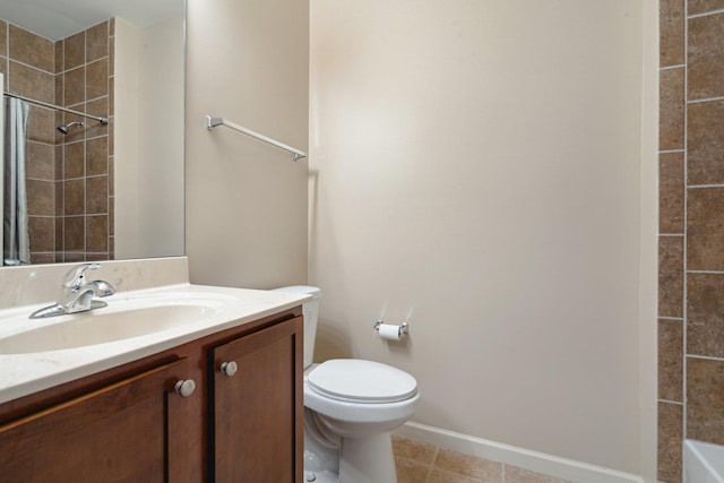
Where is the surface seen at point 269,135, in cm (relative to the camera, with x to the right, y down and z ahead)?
(-45, -52, 163)

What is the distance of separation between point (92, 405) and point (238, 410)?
0.30 meters

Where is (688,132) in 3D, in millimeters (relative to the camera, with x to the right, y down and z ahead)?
(1190, -396, 1213)

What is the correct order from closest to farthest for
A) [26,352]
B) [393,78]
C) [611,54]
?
[26,352] → [611,54] → [393,78]

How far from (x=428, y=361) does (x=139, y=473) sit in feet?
4.40

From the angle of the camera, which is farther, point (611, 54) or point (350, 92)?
point (350, 92)

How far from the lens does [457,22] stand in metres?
1.58

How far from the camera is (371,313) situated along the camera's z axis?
1781 mm

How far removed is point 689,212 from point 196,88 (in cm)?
188

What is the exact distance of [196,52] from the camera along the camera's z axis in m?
1.26

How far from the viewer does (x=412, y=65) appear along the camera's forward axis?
1680 millimetres

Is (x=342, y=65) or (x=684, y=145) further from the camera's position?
(x=342, y=65)

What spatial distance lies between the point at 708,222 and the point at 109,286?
6.28 ft

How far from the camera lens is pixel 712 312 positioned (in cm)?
120

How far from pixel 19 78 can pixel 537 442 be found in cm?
215

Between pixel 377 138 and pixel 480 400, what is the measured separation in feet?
4.55

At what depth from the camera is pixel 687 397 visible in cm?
122

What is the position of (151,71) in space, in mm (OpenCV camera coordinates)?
(-709, -570, 1117)

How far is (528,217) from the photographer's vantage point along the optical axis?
4.80 ft

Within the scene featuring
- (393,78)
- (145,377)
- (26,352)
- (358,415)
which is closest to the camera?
(145,377)

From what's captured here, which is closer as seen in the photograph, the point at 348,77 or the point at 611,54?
the point at 611,54

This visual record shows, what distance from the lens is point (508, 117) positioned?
1.49 m

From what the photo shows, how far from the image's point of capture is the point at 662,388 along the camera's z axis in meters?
1.25
